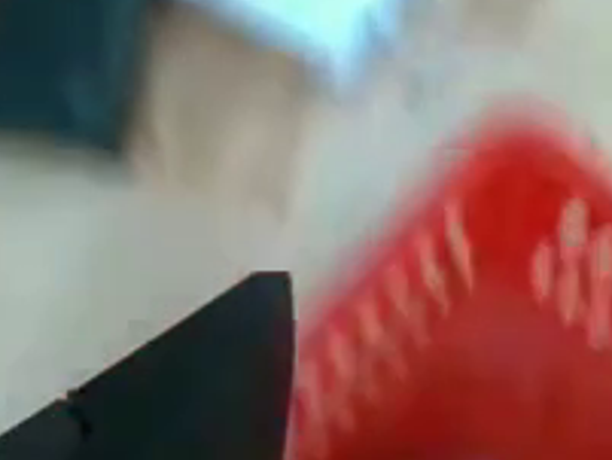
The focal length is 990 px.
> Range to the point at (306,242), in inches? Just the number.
8.5
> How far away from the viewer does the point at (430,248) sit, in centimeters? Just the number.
15.9
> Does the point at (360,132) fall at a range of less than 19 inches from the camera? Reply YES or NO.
YES
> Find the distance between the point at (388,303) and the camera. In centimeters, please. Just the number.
16.1
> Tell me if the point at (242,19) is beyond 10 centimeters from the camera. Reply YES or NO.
YES
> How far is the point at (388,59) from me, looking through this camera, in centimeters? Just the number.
21.8
